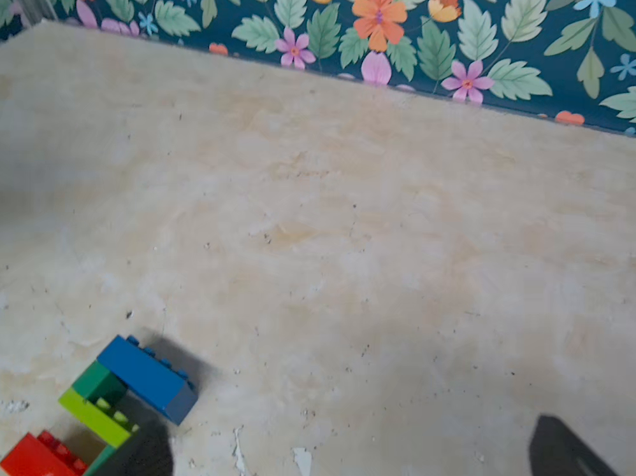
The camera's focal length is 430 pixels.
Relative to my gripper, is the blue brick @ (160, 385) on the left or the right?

left

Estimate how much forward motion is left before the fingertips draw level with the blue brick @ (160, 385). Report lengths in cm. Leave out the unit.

13.4

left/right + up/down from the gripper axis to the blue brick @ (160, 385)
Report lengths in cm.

11.8 to the left, then 13.9 down

